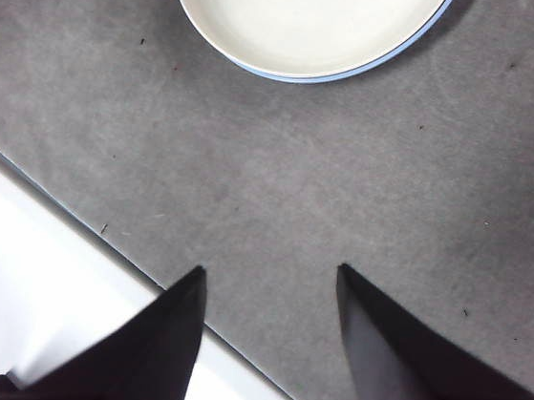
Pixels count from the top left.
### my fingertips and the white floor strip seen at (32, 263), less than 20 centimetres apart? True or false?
false

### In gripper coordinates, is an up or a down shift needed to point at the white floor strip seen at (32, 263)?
down

